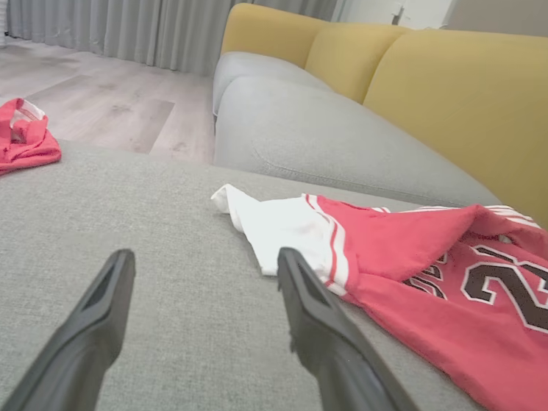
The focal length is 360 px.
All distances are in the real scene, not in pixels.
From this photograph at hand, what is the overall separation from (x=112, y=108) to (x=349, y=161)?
1.589m

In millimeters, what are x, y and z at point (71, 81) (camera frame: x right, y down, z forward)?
(-1296, -816, 2177)

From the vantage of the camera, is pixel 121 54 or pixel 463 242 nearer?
pixel 463 242

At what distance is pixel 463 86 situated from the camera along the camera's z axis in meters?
1.113

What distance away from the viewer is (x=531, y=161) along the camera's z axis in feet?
2.768

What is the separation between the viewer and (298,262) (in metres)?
0.100

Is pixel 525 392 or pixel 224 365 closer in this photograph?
pixel 224 365

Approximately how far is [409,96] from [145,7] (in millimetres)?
2909

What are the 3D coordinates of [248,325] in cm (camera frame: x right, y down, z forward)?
(-1.6, 7.5, 22.3)

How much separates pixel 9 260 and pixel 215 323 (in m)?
0.142

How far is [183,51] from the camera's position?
3.471 metres

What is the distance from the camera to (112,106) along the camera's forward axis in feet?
6.229

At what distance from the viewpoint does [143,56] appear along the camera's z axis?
342.8 cm

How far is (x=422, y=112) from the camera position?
127.0 cm

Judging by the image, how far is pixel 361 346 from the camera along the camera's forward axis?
0.073 metres

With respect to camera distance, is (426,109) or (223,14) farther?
(223,14)

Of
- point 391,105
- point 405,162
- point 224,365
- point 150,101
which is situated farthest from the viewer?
point 150,101

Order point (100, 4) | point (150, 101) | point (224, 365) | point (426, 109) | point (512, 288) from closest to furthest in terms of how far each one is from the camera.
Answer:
point (224, 365) → point (512, 288) → point (426, 109) → point (150, 101) → point (100, 4)

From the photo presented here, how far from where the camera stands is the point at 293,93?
1.232 metres

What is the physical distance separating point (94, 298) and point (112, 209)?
231 mm

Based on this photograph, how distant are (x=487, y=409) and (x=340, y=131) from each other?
710mm

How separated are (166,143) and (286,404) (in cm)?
155.2

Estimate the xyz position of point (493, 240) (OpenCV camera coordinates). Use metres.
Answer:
(0.188, 0.031, 0.347)
